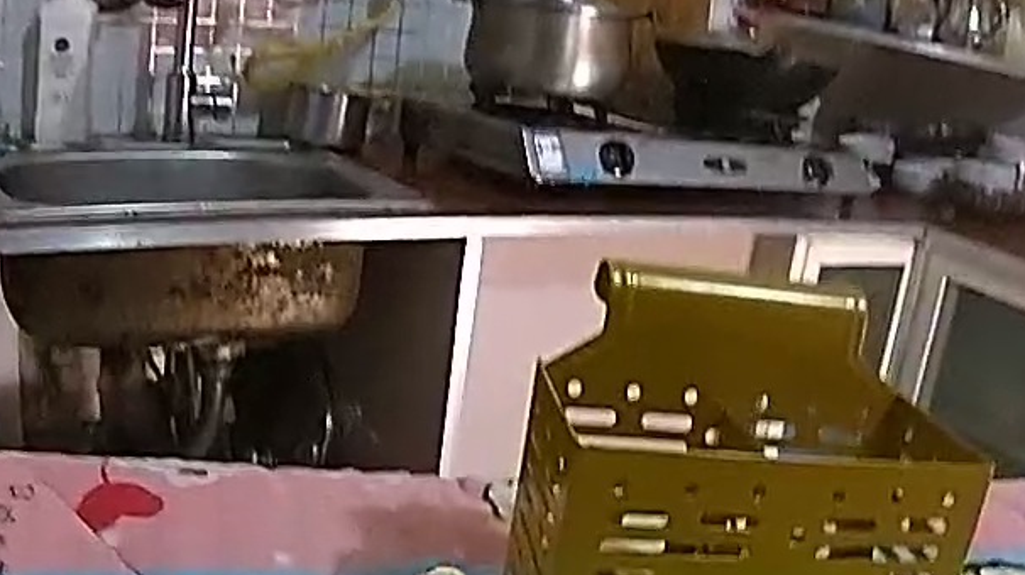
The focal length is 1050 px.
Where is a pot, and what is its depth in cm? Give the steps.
Position in the image: (547, 34)
Endpoints: (463, 57), (636, 16)
Span in the image = √((636 - 463)² + (57 - 16)²) = 178 px
True span ≈ 25.7 cm
Distance from the camera = focal length × true span / span in the image = 1050 × 25.7 / 178 = 151.6 cm
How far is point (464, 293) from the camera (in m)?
1.249
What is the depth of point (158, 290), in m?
1.139
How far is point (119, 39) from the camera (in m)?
1.450
